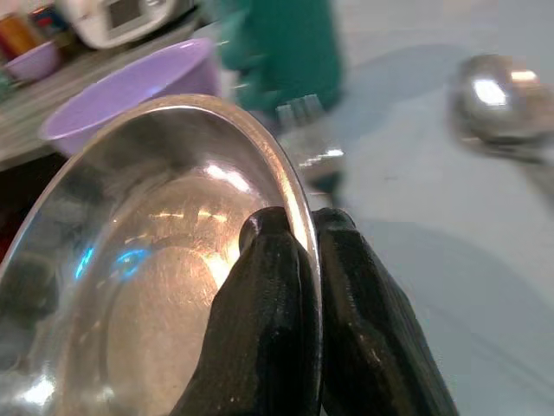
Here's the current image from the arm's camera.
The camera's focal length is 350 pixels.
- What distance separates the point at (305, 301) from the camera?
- Roughly 3 inches from the viewpoint.
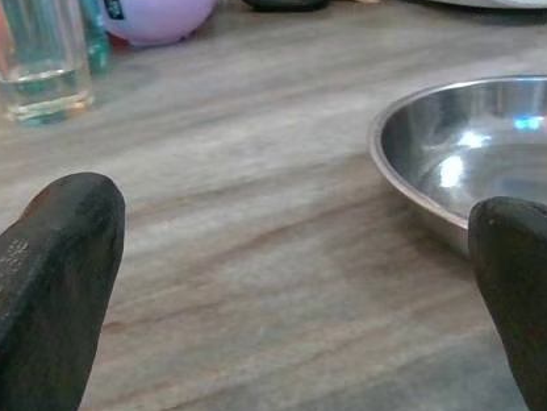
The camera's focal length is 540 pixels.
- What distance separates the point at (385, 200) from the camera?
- Roughly 9 inches from the viewpoint.
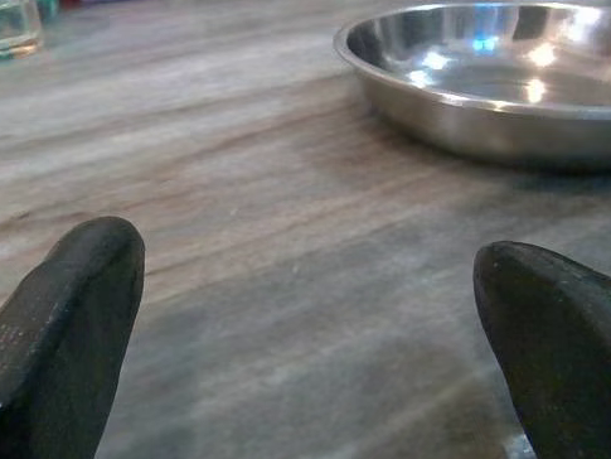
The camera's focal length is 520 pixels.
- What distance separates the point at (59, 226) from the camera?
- Roughly 6 inches from the viewpoint.
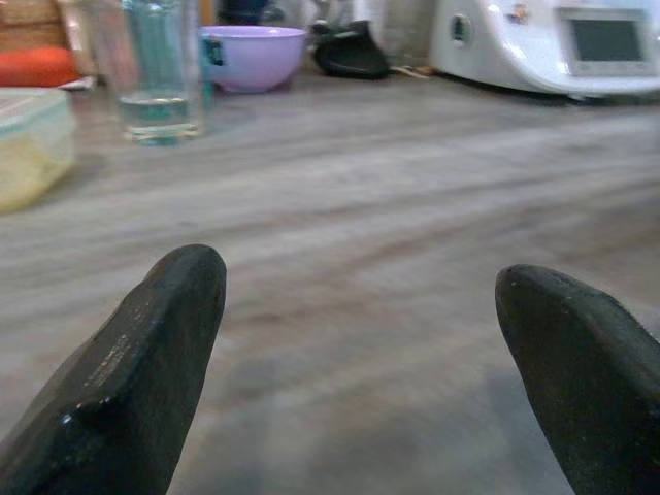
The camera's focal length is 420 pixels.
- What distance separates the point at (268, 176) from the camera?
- Roughly 10 inches from the viewpoint.
